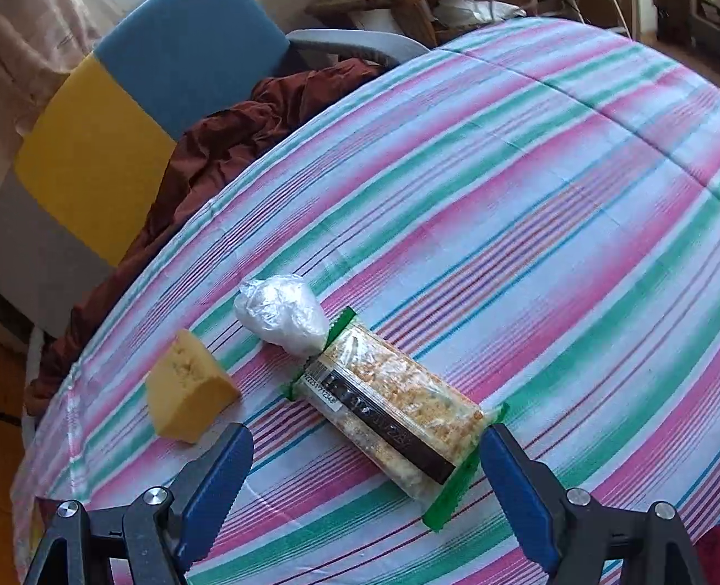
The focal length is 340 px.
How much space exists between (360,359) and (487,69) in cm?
31.5

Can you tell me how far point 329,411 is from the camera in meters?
0.156

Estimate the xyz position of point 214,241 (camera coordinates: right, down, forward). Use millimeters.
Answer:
(-144, -53, 313)

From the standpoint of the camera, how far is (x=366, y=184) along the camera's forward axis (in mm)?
257

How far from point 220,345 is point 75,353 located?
0.366m

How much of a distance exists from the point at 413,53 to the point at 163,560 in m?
0.556

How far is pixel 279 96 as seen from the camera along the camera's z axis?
0.490 metres

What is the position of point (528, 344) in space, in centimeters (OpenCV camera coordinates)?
(8.4, 2.4, 15.4)

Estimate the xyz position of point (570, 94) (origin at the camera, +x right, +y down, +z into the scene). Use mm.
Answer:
(182, -182, 219)

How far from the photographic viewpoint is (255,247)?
10.91 inches

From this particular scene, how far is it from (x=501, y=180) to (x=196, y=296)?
0.879 feet

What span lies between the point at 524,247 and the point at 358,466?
15.3cm

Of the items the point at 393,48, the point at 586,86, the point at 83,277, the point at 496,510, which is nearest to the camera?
the point at 496,510

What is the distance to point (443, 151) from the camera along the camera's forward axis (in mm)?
240

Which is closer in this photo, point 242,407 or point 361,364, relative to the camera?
point 361,364

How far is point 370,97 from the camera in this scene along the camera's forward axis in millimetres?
321

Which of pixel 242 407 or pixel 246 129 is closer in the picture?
pixel 242 407

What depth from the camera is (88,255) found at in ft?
2.390

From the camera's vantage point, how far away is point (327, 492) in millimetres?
159

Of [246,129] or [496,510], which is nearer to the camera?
[496,510]

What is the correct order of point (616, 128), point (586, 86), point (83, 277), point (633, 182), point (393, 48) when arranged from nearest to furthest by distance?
point (633, 182), point (616, 128), point (586, 86), point (393, 48), point (83, 277)

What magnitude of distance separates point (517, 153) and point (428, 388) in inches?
7.07

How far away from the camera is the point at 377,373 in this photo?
6.22 inches
